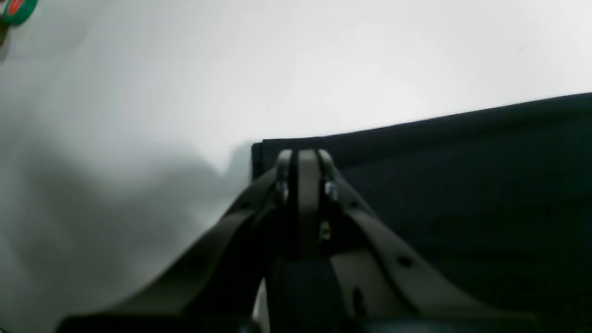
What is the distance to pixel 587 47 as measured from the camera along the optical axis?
0.588 feet

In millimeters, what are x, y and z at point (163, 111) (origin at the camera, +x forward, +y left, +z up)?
(241, 133, 56)

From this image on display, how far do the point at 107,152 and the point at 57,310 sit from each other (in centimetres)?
16.2

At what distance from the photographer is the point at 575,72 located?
7.06 inches

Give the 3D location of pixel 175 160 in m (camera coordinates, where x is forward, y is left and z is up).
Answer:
(0.235, 0.117, 0.008)

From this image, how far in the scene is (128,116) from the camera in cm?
24.7

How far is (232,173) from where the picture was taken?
225mm

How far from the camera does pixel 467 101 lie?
192mm

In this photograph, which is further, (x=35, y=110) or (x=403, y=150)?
(x=35, y=110)

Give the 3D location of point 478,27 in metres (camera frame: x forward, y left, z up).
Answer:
(0.195, -0.140, 0.111)

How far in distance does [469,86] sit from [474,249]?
0.121m

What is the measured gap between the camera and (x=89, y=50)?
263 millimetres

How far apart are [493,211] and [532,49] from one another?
5.04 inches

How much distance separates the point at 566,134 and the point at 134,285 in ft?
1.247

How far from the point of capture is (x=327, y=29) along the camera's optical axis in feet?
0.726

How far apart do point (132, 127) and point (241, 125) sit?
11.3 cm

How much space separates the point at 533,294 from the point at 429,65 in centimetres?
17.6

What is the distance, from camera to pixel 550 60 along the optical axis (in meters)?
0.183

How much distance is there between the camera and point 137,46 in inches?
9.94

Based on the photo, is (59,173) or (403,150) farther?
(59,173)
